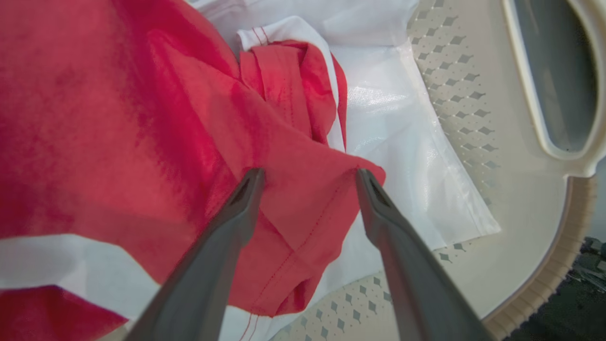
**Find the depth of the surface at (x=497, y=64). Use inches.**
5.2 inches.

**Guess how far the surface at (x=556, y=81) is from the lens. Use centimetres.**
11.0 centimetres.

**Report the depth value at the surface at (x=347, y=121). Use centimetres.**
18.9 centimetres.

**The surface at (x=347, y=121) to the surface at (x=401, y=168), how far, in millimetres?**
57 millimetres.

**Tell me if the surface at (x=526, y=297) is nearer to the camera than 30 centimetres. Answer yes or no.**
Yes.

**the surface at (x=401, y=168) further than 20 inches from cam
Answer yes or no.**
No.

